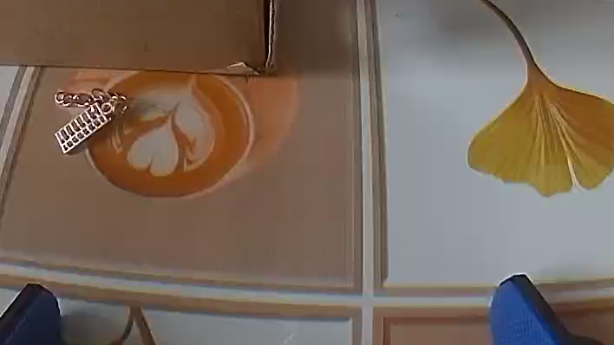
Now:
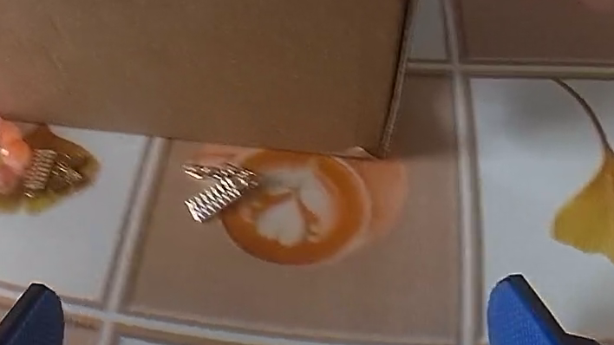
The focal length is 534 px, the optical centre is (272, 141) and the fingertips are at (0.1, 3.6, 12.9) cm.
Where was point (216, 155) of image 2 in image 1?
[88, 81]
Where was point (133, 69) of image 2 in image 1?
out of view
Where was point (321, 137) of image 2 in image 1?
[195, 51]
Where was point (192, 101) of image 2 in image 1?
[54, 21]
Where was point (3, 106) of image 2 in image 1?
out of view
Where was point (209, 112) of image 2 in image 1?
[73, 31]
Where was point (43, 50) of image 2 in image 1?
out of view
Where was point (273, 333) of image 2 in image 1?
[146, 276]
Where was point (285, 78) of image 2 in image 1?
out of view
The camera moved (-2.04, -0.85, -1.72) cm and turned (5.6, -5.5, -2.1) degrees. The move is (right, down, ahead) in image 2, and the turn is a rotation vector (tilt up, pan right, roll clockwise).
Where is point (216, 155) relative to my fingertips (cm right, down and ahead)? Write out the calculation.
Same point in image 1: (88, 81)
Lens distortion: too large to triangulate
Depth by eye ≈ 16.9 cm
Right of the camera = (x - centre x) * depth / focal length = (216 - 272) * 16.9 / 534 = -1.8 cm
Down from the camera = (y - centre y) * depth / focal length = (155 - 141) * 16.9 / 534 = 0.4 cm
From the fingertips = (right, down, depth) - fingertips = (-1.8, 0.4, 16.9) - (0.1, 3.6, 12.9) = (-1.9, -3.2, 4.0) cm
Would closing now pinch that exact spot? no
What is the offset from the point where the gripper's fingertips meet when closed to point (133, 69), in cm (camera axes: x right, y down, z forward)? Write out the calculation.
Same point in image 1: out of view, so can't triangulate
Depth by eye ≈ 14.5 cm
Right of the camera = (x - centre x) * depth / focal length = (133 - 272) * 14.5 / 534 = -3.8 cm
Down from the camera = (y - centre y) * depth / focal length = (69 - 141) * 14.5 / 534 = -2.0 cm
From the fingertips = (right, down, depth) - fingertips = (-3.8, -2.0, 14.5) - (0.1, 3.6, 12.9) = (-3.9, -5.6, 1.6) cm
Would closing now pinch that exact spot? no
